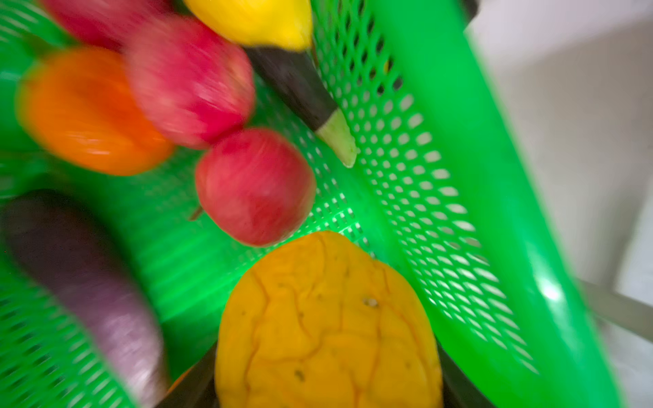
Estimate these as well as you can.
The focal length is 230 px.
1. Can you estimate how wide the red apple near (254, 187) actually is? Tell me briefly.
I'd estimate 5.7 cm.
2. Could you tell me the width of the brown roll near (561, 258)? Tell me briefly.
I don't see a brown roll.
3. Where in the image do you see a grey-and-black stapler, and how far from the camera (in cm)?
I can't answer that: there isn't a grey-and-black stapler in the photo.
